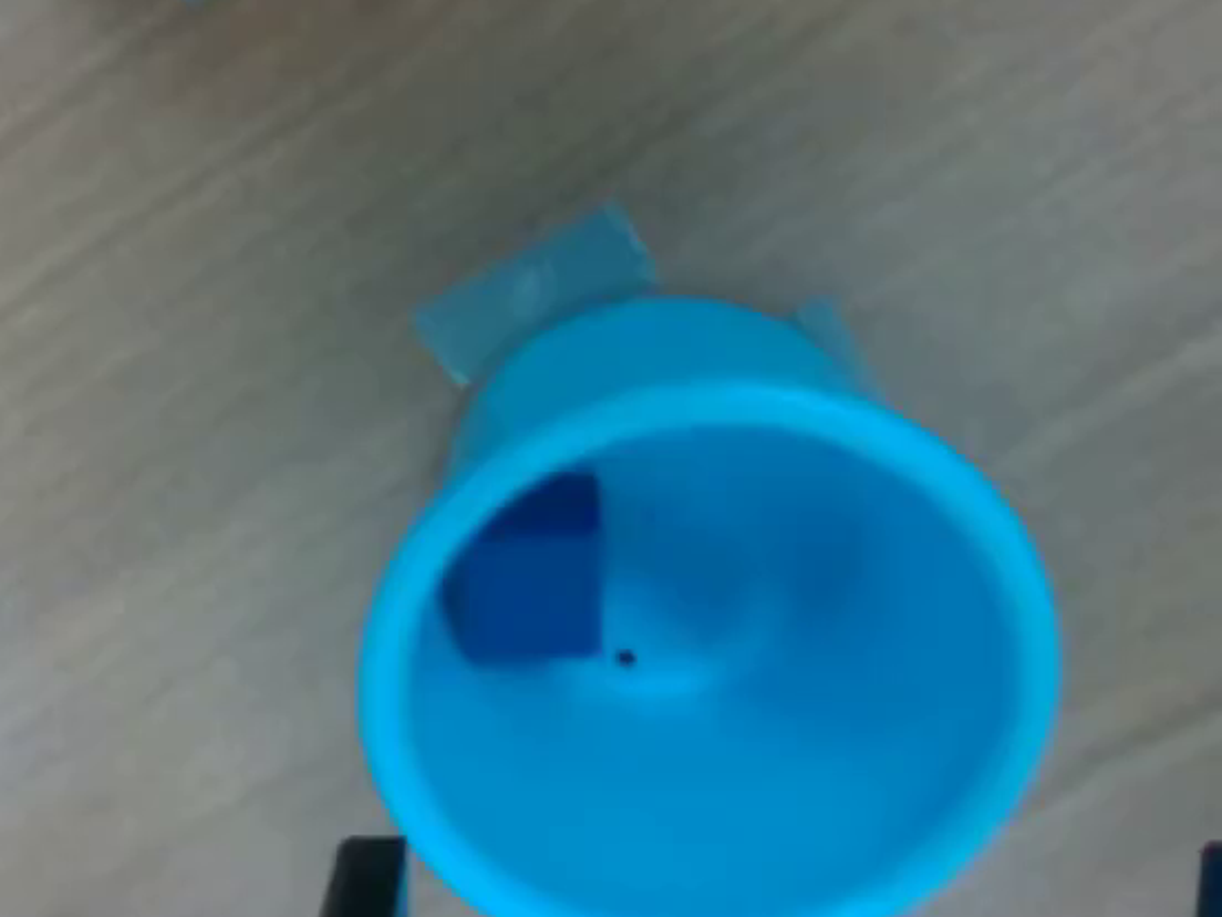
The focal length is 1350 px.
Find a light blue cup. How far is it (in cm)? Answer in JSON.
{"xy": [820, 732], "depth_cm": 24.3}
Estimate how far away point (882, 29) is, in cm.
23.3
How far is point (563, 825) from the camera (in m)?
0.230
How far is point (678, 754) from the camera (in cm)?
25.6
